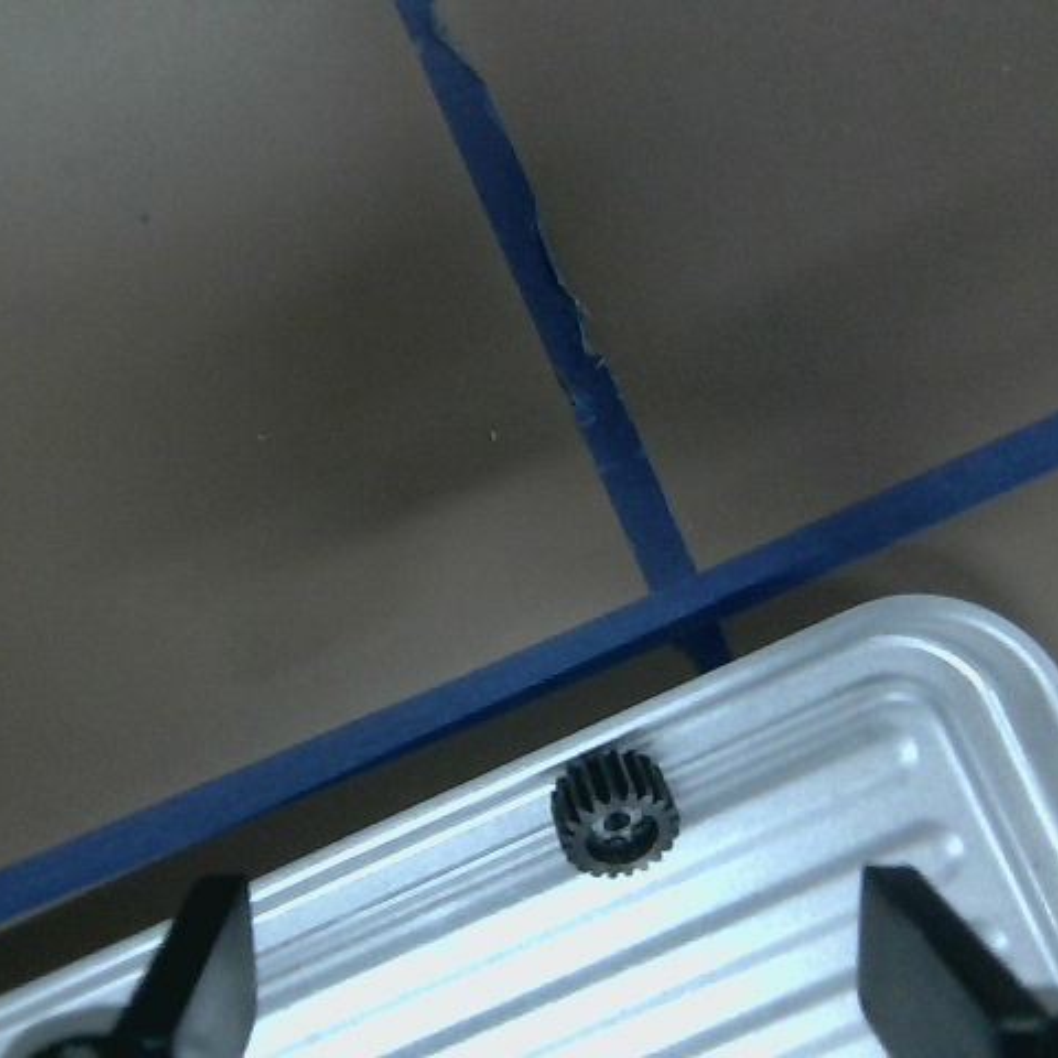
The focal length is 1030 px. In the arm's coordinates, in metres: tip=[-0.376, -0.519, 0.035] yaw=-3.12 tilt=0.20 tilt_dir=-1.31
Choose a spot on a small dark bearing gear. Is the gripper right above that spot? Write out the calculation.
Small dark bearing gear: at (613, 805)
Going straight down, the gripper lands at: (545, 843)
Gap right in the picture: about 0.012 m
Gap up in the picture: about 0.010 m
Picture right, in the arm's axes = (cos(yaw), sin(yaw)) = (cos(-3.12), sin(-3.12)) = (-1.000, -0.022)
Picture up, in the arm's axes = (-sin(yaw), cos(yaw)) = (0.022, -1.000)
Move = gap right * picture right + gap up * picture up = 0.012 * (-1.000, -0.022) + 0.010 * (0.022, -1.000) = (-0.012, -0.010) m
Target = tip + move = (-0.376, -0.519) + (-0.012, -0.010) = (-0.388, -0.529) m
Distance to move = sqrt((-0.012)^2 + (-0.010)^2) = 0.016 m
Lined up (within 0.02 m)? 0.016 < 0.02, so yes
